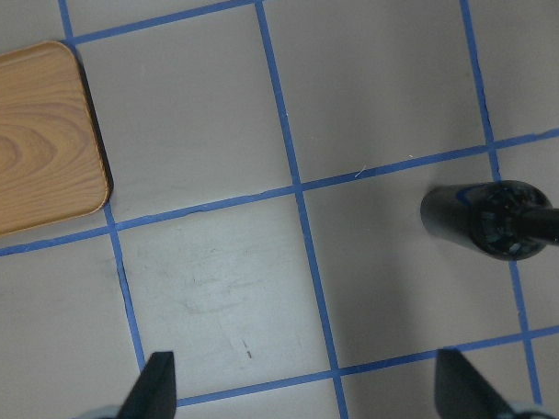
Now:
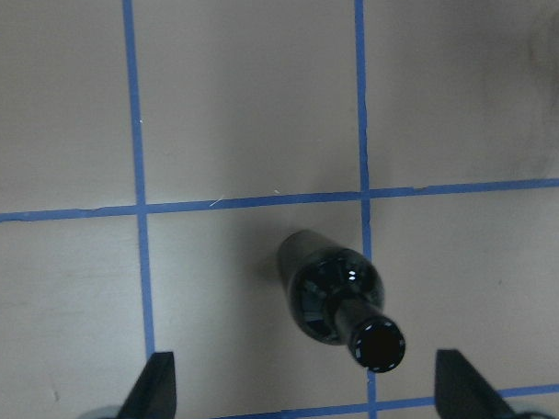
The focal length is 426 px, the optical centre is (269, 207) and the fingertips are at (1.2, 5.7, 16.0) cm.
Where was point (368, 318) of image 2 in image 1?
out of view
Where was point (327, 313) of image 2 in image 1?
[516, 231]
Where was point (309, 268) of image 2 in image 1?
[483, 202]
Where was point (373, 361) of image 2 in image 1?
out of view
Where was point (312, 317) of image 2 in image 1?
[493, 238]
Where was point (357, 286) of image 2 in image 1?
[532, 205]
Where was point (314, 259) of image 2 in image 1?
[482, 195]
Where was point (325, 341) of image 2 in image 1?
[505, 257]
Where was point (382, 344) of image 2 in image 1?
out of view
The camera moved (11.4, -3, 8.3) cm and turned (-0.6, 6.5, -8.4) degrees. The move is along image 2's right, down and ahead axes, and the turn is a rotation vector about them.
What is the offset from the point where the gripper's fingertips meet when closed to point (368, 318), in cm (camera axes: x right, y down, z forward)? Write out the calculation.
Match in image 1: out of view, so can't triangulate
Depth ~ 23.2 cm
Right of the camera = (x - centre x) * depth / focal length = (368 - 269) * 23.2 / 426 = 5.4 cm
Down from the camera = (y - centre y) * depth / focal length = (318 - 207) * 23.2 / 426 = 6.0 cm
From the fingertips = (right, down, depth) - fingertips = (5.4, 6.0, 23.2) - (1.2, 5.7, 16.0) = (4.2, 0.3, 7.2) cm
Would the fingertips close on that exact spot? no
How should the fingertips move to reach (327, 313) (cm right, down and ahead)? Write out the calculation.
Match in image 1: (516, 231)
Lens distortion: small
Without the rotation = (516, 231) rotated by (0.6, -6.5, 8.4) degrees = (450, 256)
Shift in x = 450 - 327 = 123 px
Pixels from centre = 450 - 269 = 181 px
Depth = (focal length * move right - pixels from centre * move ahead) / shift = (426 * 11.4 - 181 * 8.3) / 123 = (4856.4 - 1502.3) / 123 = 3354.1 / 123 = 27.3 cm
Right of the camera = (x - centre x) * depth / focal length = (327 - 269) * 27.3 / 426 = 3.7 cm
Down from the camera = (y - centre y) * depth / focal length = (313 - 207) * 27.3 / 426 = 6.8 cm
From the fingertips = (right, down, depth) - fingertips = (3.7, 6.8, 27.3) - (1.2, 5.7, 16.0) = (2.5, 1.1, 11.3) cm
Would the fingertips close on that exact spot? no
